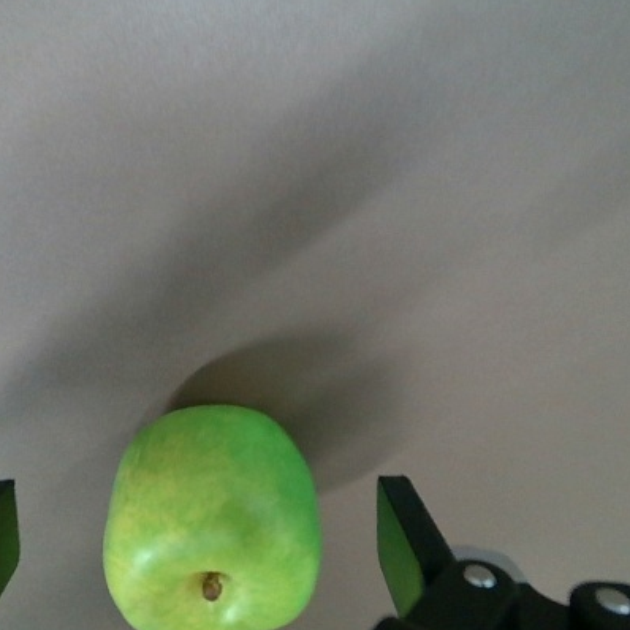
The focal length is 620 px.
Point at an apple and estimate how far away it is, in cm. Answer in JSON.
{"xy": [212, 524], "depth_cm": 19.6}
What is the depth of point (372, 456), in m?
0.257
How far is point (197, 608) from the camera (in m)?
0.206
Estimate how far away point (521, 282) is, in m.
0.230
